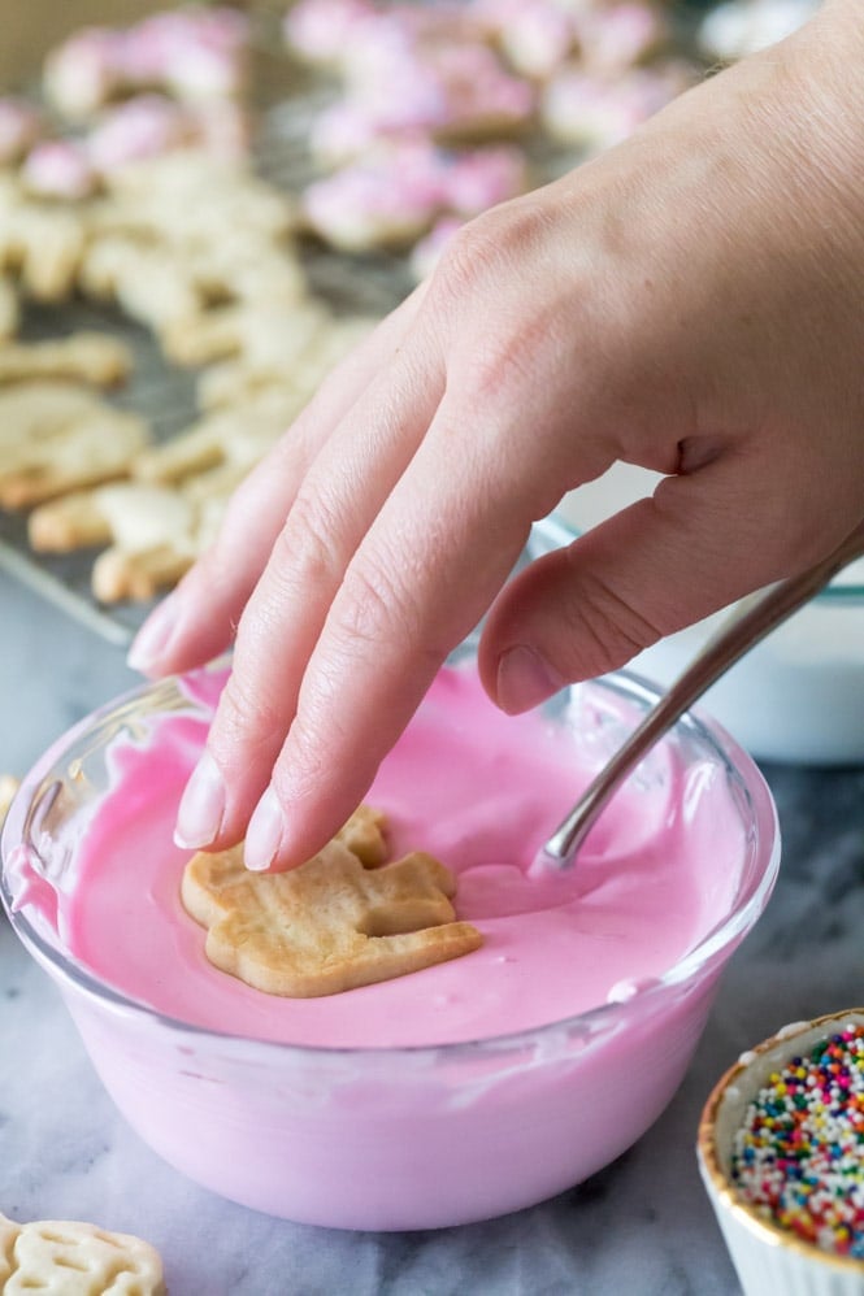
Tell me how far into the scene the unfrosted sugar cookie at column 328, row 916 sits, measured from the camera. In centimetres, please. 41.1
Tell me how far into the scene the point at column 381, row 586 sits, measured from the camera. In centimetres, please. 38.1
Tell me how far into the scene the point at column 324, row 572 sits, measured from the camera. In centimetres, please. 40.0
Tell me how far into the scene the point at column 685, row 783 sits, measured from the camera. In centimetres, please. 44.4
Tell me how far into the scene the point at column 561, row 399 sits, measured from the camera. In centimetres, please. 36.8
Can you estimate how far the unfrosted sugar cookie at column 328, row 916 is from the point at column 324, row 572, in centimetres? 5.6
How far is it from the point at column 685, row 783 over to the point at column 561, row 399, in centimetres? 10.0
